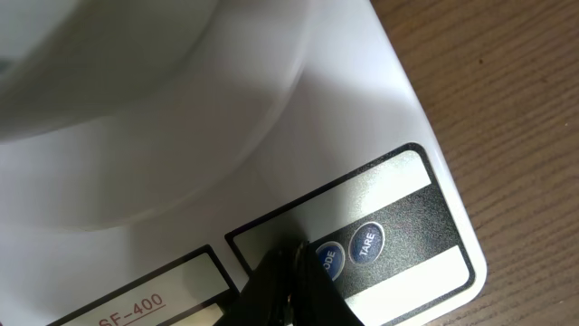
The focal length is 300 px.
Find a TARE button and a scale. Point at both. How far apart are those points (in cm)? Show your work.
TARE button: at (366, 241), depth ≈ 9.6 cm
Scale: at (340, 184), depth ≈ 9.3 cm
Gap across the image ≈ 2.1 cm
Depth gap = 9.6 - 9.3 = 0.3 cm
Distance = √(gap across the image² + depth gap²) = √(2.1² + 0.3²) = 2.1 cm
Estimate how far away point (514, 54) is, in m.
0.111
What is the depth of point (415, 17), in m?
0.111
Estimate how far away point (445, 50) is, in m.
0.111
